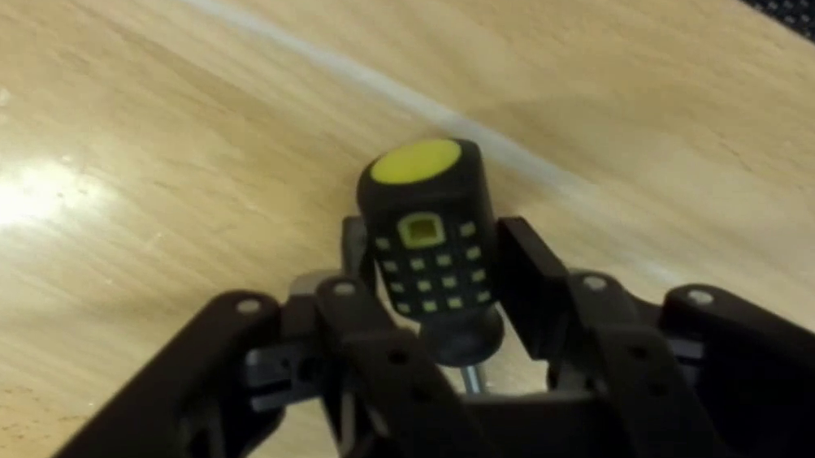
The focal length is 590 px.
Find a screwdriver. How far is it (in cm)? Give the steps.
Location: (422, 191)
Edge pixels: (411, 143), (458, 367)
Apparent size = √((458 − 411)² + (367 − 143)²) = 229 px
Physical size ≈ 6.1 cm
Depth = focal length × physical size ÷ apparent size = 590 × 6.1 ÷ 229 = 15.7 cm
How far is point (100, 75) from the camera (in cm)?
16.3
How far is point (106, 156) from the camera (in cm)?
17.1
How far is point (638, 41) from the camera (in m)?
0.145
